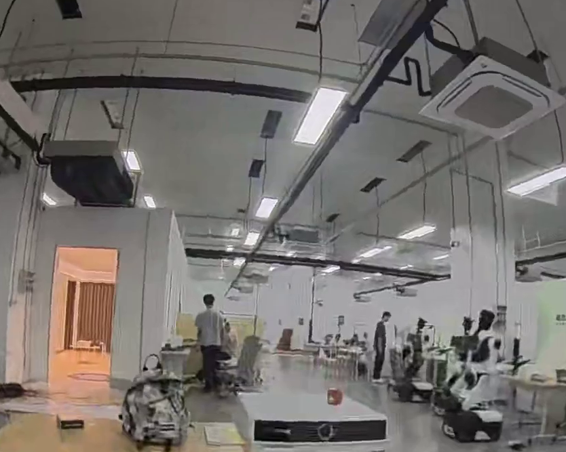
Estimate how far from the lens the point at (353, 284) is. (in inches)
320.0 inches

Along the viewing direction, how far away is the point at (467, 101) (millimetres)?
3211 millimetres

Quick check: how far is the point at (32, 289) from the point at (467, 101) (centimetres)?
650.1 centimetres

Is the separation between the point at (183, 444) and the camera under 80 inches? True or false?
true

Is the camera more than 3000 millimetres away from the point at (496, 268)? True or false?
true

